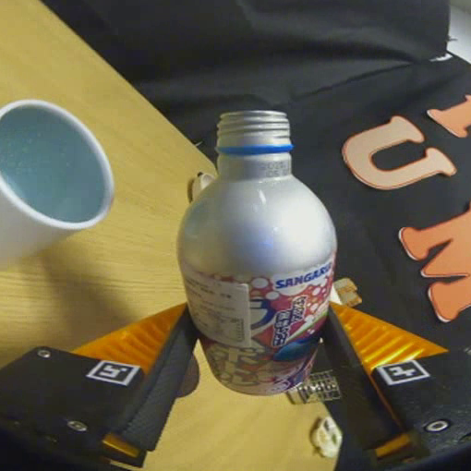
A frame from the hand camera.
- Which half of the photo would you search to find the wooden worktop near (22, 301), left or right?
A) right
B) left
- B
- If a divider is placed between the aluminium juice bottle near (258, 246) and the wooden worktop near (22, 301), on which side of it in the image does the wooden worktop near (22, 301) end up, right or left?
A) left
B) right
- A
